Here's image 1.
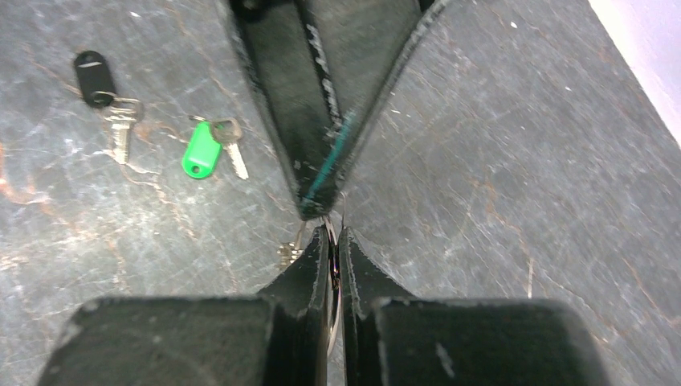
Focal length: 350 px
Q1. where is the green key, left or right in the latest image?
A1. Left.

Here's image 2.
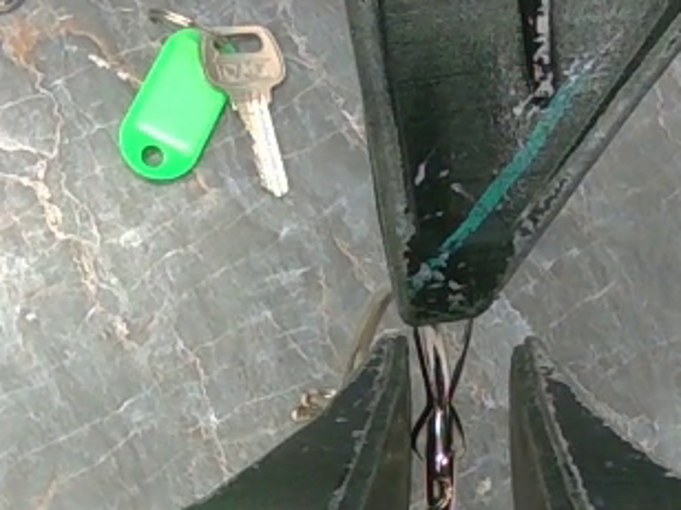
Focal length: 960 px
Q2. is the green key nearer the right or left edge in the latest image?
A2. Left.

